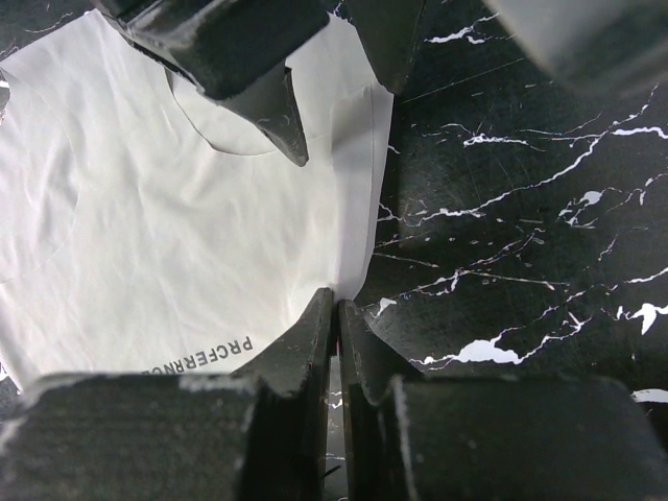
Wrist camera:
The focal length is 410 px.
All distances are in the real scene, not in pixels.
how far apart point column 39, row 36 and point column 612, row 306 About 348 mm.
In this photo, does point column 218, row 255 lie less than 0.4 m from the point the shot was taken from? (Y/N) Y.
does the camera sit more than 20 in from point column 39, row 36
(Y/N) N.
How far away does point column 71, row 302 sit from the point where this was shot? About 258 mm.
